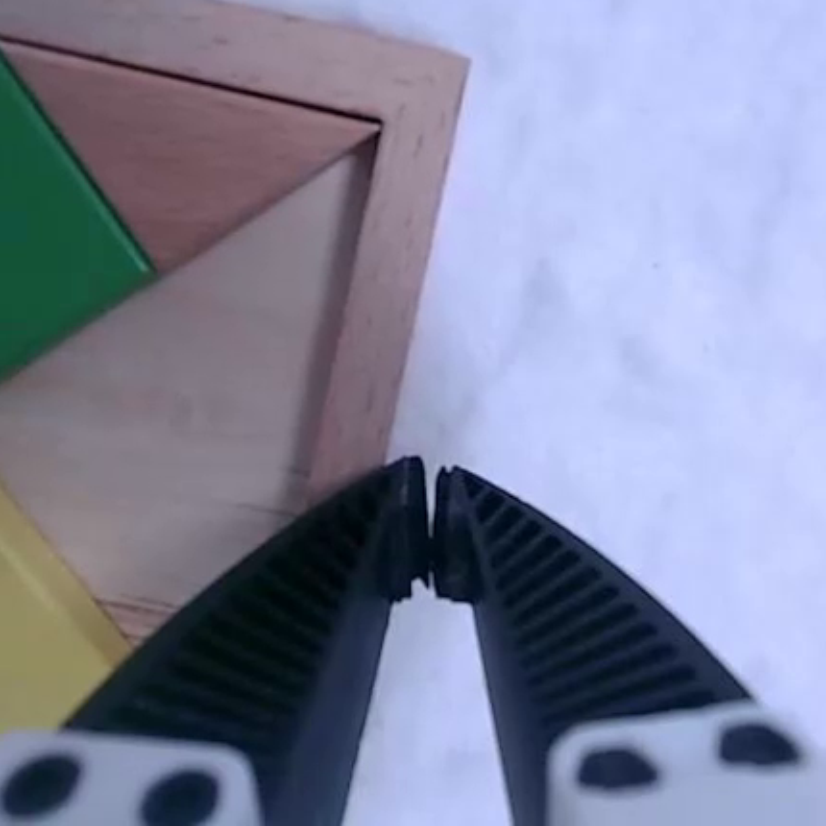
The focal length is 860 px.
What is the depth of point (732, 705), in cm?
8.2
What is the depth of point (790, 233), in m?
0.130
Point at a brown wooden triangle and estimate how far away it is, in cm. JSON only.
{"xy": [198, 145], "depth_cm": 11.7}
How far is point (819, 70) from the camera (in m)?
0.127
